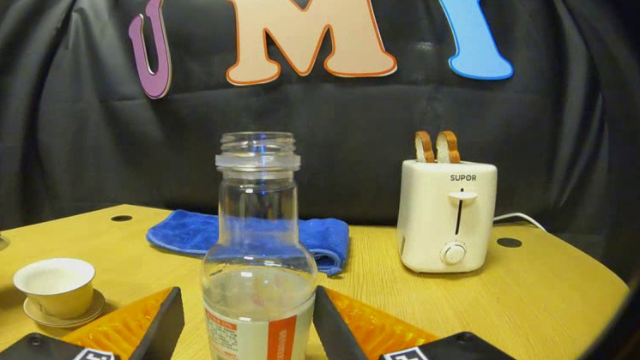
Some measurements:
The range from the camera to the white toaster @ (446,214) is 32 cm.
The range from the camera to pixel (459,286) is 30 cm.
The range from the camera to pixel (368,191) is 57 cm.
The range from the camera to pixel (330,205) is 59 cm.
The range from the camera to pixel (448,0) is 43 cm.
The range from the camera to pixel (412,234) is 36 cm.
